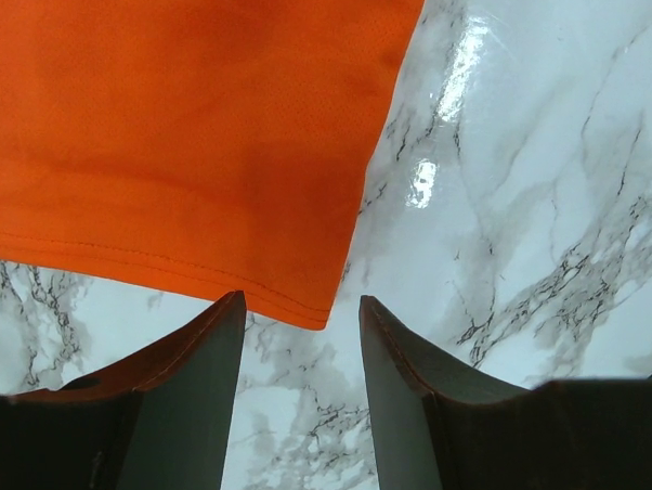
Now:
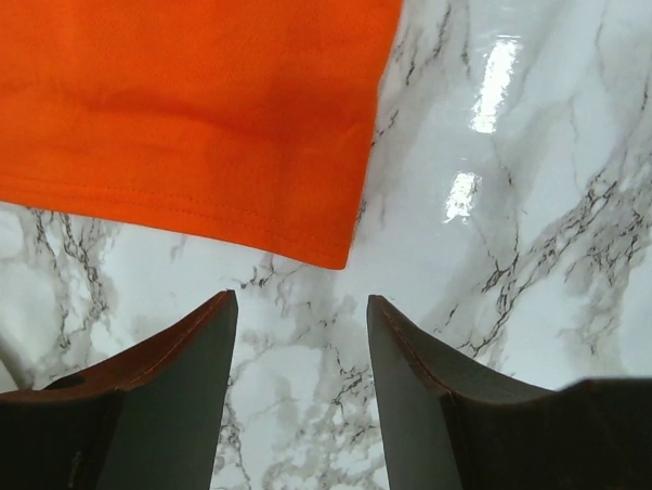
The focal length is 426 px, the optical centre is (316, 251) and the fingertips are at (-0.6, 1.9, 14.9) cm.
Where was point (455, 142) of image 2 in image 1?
[441, 214]
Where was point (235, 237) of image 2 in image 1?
[213, 295]
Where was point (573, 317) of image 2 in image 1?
[539, 366]
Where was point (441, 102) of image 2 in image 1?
[430, 177]
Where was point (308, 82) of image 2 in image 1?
[295, 153]
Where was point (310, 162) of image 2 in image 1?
[293, 226]
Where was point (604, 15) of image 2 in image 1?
[592, 110]
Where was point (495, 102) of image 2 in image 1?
[482, 180]
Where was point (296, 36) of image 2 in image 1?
[282, 110]
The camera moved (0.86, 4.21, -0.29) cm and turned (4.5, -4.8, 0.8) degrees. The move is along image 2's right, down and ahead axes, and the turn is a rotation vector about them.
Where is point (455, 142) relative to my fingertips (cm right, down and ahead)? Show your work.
Match in image 1: (441, 214)
Lens distortion: small
Without the rotation = (441, 214) rotated by (-4.5, 4.8, -0.8) degrees = (480, 245)
Disparity in y = 245 - 142 = 103 px
Pixels from centre = 245 - 251 = -6 px
Depth = (focal length * move down - pixels from centre * move ahead) / disparity = (426 * 4.21 - (-6) * (-0.29)) / 103 = (1793.46 - 1.74) / 103 = 1791.72 / 103 = 17.4 cm
Right of the camera = (x - centre x) * depth / focal length = (455 - 316) * 17.4 / 426 = 5.7 cm
Down from the camera = (y - centre y) * depth / focal length = (142 - 251) * 17.4 / 426 = -4.5 cm
Offset = (right, down, depth) - fingertips = (5.7, -4.5, 17.4) - (-0.6, 1.9, 14.9) = (6.3, -6.4, 2.5) cm
Would the fingertips close on that exact spot? no
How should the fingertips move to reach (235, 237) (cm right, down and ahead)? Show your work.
Match in image 1: (213, 295)
Lens distortion: small
Without the rotation = (213, 295) rotated by (-4.5, 4.8, -0.8) degrees = (250, 329)
Disparity in y = 329 - 237 = 92 px
Pixels from centre = 329 - 251 = 78 px
Depth = (focal length * move down - pixels from centre * move ahead) / disparity = (426 * 4.21 - 78 * (-0.29)) / 92 = (1793.46 - (-22.62)) / 92 = 1816.08 / 92 = 19.7 cm
Right of the camera = (x - centre x) * depth / focal length = (235 - 316) * 19.7 / 426 = -3.7 cm
Down from the camera = (y - centre y) * depth / focal length = (237 - 251) * 19.7 / 426 = -0.6 cm
Offset = (right, down, depth) - fingertips = (-3.7, -0.6, 19.7) - (-0.6, 1.9, 14.9) = (-3.1, -2.5, 4.8) cm
Would the fingertips close on that exact spot? no
